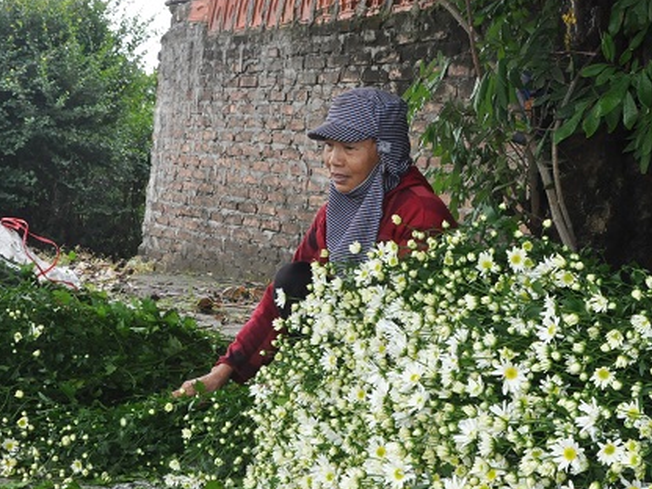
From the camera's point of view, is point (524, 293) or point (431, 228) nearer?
point (524, 293)

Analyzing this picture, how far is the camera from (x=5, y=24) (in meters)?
13.9

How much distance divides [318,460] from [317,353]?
41 centimetres

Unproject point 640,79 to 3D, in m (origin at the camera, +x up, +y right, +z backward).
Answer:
(0.52, 0.99, -3.38)

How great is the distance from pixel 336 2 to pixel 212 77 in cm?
233

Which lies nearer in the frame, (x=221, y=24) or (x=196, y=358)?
(x=196, y=358)

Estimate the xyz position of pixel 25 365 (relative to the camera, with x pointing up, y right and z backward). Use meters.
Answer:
(-0.45, -1.11, -3.94)

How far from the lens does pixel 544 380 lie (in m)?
2.22

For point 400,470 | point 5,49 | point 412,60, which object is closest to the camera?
point 400,470

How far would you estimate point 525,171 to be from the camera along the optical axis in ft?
14.9

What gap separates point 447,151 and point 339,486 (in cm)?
250

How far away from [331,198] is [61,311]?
1.17m

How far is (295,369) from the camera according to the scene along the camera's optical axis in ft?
10.1

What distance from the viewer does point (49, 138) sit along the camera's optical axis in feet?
44.4

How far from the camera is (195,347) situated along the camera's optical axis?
4.48m

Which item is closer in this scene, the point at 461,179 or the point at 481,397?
the point at 481,397

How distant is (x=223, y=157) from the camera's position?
32.2 ft

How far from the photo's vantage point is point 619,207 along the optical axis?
3.93 metres

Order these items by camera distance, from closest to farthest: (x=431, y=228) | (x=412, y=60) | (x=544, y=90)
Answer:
(x=431, y=228)
(x=544, y=90)
(x=412, y=60)

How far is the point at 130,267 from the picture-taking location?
10.8 metres

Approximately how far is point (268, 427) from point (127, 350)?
4.23 ft

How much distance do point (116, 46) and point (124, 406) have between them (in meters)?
13.1

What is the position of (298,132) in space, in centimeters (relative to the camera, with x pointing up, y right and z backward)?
(90, -22, -862)
